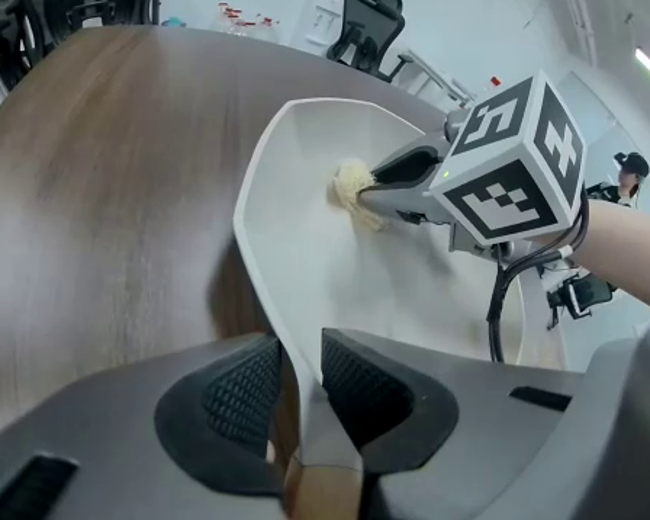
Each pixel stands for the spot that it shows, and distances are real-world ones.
| est. distance the point at (x=110, y=257) to the point at (x=435, y=295) | 0.348 metres |
| the point at (x=166, y=134) depth estimate | 0.182 metres |
| the pan at (x=318, y=272) depth from viewpoint | 0.213 metres |
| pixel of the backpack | not in the image |
